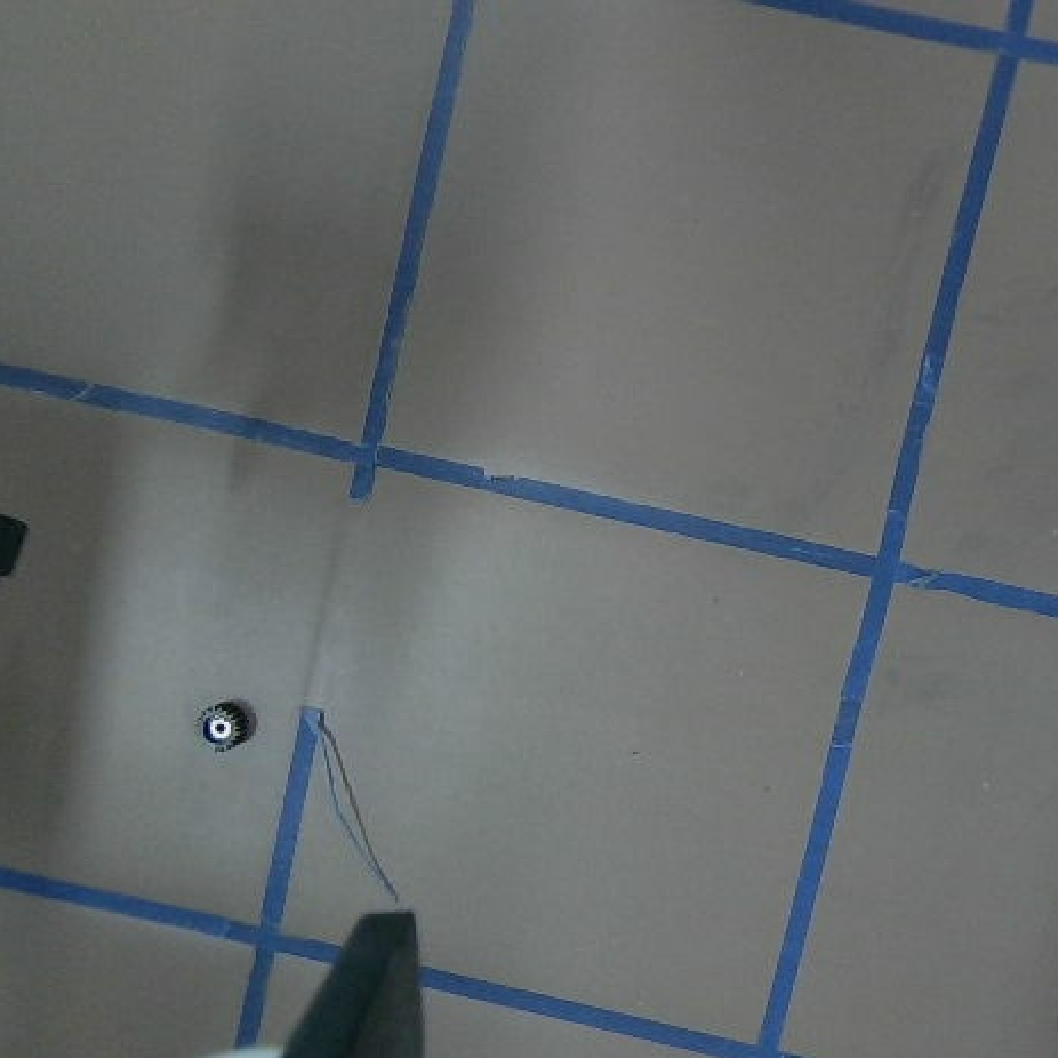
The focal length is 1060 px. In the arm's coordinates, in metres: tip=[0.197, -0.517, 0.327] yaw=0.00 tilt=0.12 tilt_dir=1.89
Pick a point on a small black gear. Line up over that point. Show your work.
Small black gear: at (227, 720)
Going straight down, the gripper lands at: (713, 673)
Gap right in the picture ≈ -0.231 m
Gap up in the picture ≈ -0.017 m
Picture right, in the arm's axes = (cos(yaw), sin(yaw)) = (cos(0.00), sin(0.00)) = (1.000, 0.000)
Picture up, in the arm's axes = (-sin(yaw), cos(yaw)) = (0.000, 1.000)
Move = gap right × picture right + gap up × picture up = -0.231 × (1.000, 0.000) + (-0.017) × (0.000, 1.000) = (-0.231, -0.017) m
New position = tip + move = (0.197, -0.517) + (-0.231, -0.017) = (-0.034, -0.534) m
Length of the move = √((-0.231)² + (-0.017)²) = 0.232 m
Lined up to begin with (within 0.02 m)? 0.232 ≥ 0.02, so no
